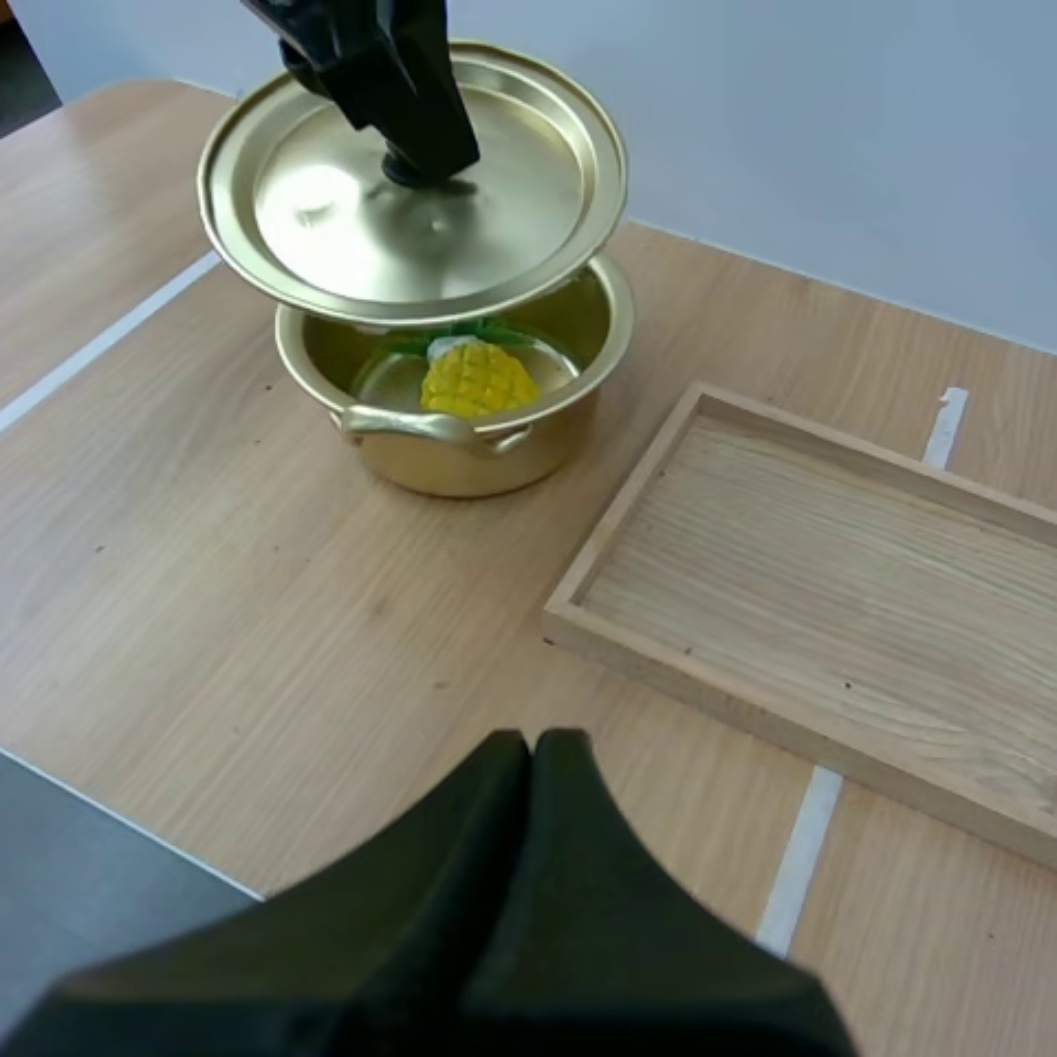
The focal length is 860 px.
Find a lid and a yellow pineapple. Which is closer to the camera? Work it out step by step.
Lid: pixel (307, 219), depth ≈ 33.6 cm
Yellow pineapple: pixel (474, 379), depth ≈ 39.3 cm
Compare the depths: 33.6 < 39.3
Closer to the camera: lid
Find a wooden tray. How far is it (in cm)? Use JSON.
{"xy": [983, 655], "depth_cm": 37.1}
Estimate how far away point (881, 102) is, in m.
0.45
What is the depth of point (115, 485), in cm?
41.6
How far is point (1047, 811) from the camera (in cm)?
32.9
